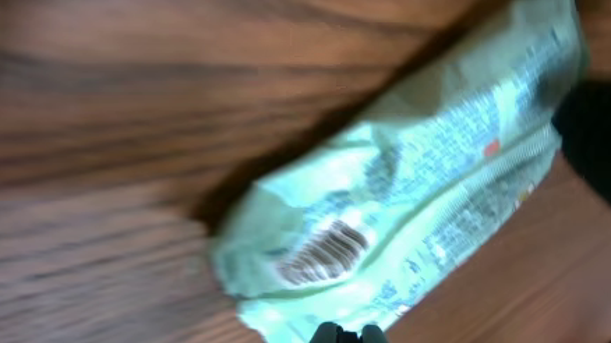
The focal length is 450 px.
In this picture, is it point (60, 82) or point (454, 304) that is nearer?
point (60, 82)

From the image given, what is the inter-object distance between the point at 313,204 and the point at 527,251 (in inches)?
6.82

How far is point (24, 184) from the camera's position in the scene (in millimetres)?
88

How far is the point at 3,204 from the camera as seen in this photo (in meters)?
0.088

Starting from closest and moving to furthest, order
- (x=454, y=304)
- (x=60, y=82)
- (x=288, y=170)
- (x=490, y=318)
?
(x=60, y=82), (x=288, y=170), (x=454, y=304), (x=490, y=318)

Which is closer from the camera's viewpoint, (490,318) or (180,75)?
(180,75)

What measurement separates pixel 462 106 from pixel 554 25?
41 mm

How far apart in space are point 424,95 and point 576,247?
0.221m

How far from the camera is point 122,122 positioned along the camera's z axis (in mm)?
93

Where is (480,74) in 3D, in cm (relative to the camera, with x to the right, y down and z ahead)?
(4.7, -2.6, 11.9)

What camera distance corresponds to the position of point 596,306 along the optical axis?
36.9cm

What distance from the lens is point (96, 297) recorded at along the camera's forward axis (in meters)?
0.106

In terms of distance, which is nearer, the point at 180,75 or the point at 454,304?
the point at 180,75

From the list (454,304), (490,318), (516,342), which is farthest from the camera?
(516,342)

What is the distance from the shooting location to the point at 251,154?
0.112 metres

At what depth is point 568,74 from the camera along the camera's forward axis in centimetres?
13.3

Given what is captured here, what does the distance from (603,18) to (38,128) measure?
0.199 metres

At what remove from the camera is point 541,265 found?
253 mm

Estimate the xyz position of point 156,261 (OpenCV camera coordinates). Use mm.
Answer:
(-35, 21, 111)

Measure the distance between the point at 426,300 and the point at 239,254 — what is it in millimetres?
113

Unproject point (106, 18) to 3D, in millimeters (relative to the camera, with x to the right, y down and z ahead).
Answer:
(-35, -27, 84)

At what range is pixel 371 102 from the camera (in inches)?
4.92
